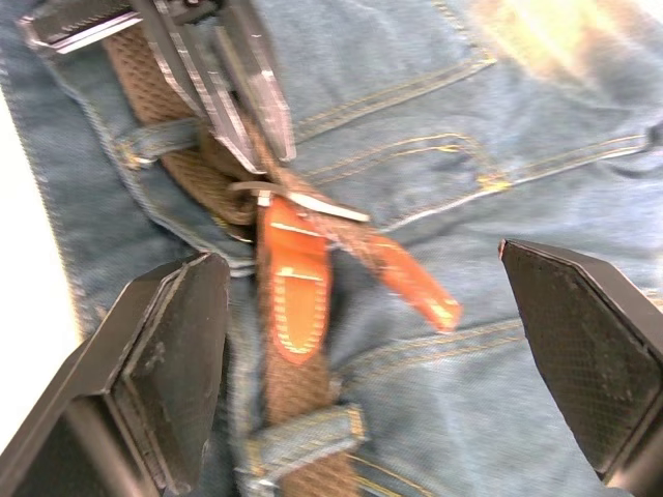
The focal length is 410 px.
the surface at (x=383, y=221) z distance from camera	201 millimeters
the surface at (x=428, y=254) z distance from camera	200 millimeters
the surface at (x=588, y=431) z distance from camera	72 millimeters
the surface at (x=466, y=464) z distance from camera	166 millimeters
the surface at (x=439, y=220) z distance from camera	212 millimeters
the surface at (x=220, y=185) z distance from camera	171 millimeters
